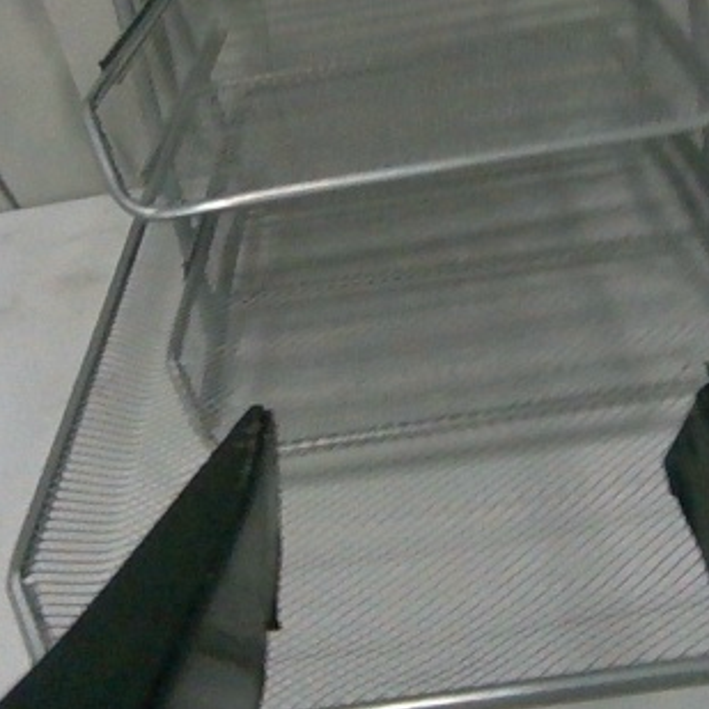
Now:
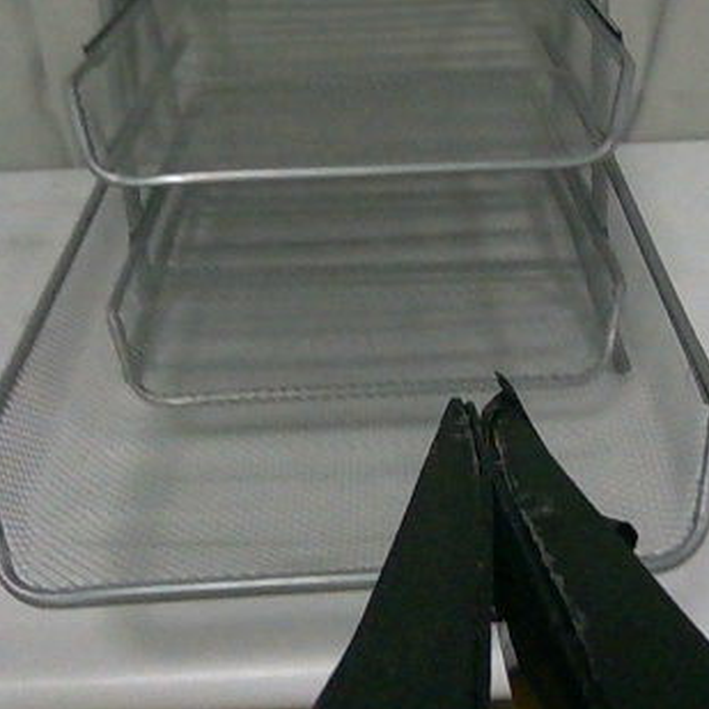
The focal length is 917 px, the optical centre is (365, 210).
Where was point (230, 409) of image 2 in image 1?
[319, 450]
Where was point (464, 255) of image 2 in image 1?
[561, 236]
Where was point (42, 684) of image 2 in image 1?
out of view
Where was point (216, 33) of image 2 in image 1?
[255, 24]
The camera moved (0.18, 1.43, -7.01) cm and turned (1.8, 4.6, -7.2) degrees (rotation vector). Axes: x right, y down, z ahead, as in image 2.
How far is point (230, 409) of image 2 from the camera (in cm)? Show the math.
In image 1: (319, 450)
Lens distortion: small
With the camera's turn undone = (319, 450) rotated by (-1.8, -4.6, 7.2) degrees = (212, 471)
Disparity in y = 471 - 409 = 62 px
Pixels from centre = 471 - 210 = 261 px
Depth = (focal length * move down - pixels from centre * move ahead) / disparity = (917 * 1.43 - 261 * (-7.01)) / 62 = (1311.31 - (-1829.61)) / 62 = 3140.92 / 62 = 50.7 cm
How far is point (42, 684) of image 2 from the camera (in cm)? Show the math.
In image 1: out of view, so can't triangulate
Estimated depth: about 37.4 cm
